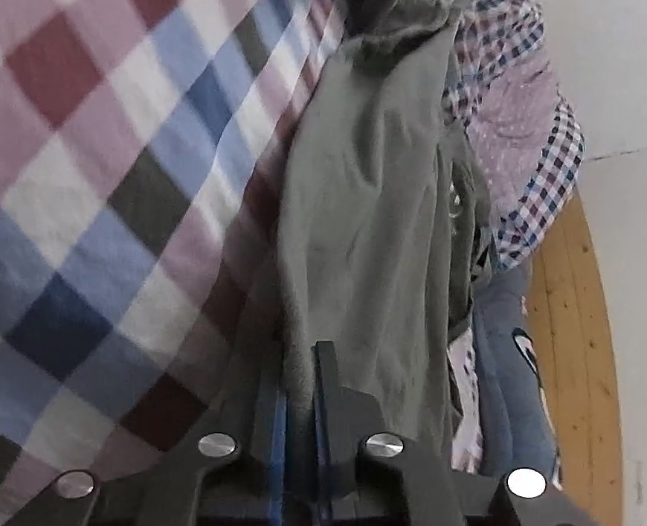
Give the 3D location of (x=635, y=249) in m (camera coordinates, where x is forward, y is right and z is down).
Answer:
(1.318, 1.080, -0.031)

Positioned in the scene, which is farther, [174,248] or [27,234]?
[174,248]

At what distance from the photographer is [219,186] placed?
0.527 feet

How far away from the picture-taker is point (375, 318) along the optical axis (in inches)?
10.27

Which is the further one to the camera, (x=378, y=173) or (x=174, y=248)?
(x=378, y=173)

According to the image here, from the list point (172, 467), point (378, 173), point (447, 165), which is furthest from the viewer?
point (447, 165)

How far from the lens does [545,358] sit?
1219 mm

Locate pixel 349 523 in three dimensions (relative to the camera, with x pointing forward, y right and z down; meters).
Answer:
(0.068, 0.005, 0.043)

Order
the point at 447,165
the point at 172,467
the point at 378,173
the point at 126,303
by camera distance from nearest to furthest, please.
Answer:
1. the point at 172,467
2. the point at 126,303
3. the point at 378,173
4. the point at 447,165

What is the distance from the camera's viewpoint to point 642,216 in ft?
4.50

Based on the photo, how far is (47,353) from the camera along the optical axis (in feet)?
0.34

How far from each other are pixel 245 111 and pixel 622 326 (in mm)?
1423

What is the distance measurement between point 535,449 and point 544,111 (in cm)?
79.2

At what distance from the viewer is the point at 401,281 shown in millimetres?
312

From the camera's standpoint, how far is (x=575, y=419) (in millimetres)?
1081

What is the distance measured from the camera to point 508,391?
0.91 metres

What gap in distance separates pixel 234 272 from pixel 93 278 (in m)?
0.06

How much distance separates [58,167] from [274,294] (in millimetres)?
105

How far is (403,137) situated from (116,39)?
24.5 cm

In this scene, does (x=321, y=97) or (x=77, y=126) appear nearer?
(x=77, y=126)

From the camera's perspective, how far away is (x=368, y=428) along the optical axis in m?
0.09

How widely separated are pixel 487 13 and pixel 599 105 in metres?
0.90

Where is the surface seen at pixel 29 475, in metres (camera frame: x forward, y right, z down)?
(0.103, -0.084, 0.063)
